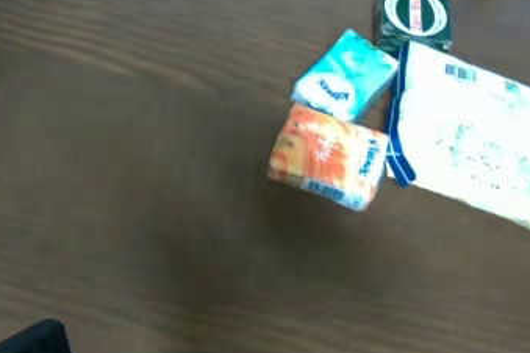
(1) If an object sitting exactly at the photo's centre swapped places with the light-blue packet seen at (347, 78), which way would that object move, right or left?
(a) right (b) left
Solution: a
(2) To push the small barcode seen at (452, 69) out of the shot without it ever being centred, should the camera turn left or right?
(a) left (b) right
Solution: a
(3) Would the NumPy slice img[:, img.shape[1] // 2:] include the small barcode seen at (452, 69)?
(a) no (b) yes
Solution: b
